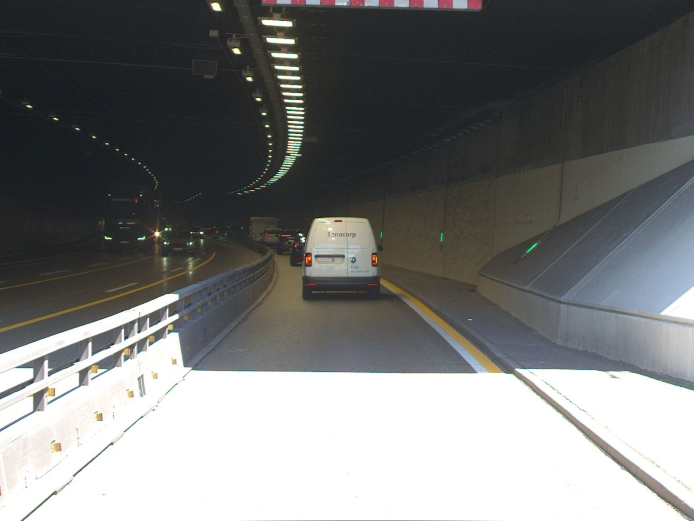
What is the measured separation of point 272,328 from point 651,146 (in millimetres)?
7238

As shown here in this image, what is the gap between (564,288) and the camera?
21.6 metres

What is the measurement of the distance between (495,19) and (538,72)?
6.55 metres

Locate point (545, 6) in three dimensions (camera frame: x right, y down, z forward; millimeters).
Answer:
(3003, -3812, 22451)

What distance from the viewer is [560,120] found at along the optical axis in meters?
32.9

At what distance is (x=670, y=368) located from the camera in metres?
15.9

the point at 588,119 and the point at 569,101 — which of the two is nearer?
the point at 588,119

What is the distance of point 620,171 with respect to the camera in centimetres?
2716

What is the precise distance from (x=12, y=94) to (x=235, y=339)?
2455 centimetres

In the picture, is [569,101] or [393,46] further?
[569,101]

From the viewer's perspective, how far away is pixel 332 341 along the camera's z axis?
2035cm

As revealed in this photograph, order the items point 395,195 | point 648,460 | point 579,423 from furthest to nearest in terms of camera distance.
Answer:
point 395,195 > point 579,423 > point 648,460

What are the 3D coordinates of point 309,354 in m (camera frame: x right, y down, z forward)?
(-0.47, 1.15, 18.41)

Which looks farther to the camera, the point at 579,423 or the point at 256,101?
the point at 256,101

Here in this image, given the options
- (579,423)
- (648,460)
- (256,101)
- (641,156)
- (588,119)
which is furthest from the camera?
(256,101)

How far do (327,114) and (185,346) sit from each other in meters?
31.0

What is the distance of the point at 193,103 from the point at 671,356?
30.3 meters

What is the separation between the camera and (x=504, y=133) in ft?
134

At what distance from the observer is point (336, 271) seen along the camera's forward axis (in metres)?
32.0

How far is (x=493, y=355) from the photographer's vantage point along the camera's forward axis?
18172 mm

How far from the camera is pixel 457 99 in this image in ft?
125

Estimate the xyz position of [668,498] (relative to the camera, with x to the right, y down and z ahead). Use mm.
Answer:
(1936, 1422, 8935)

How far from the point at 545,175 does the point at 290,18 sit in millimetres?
12038
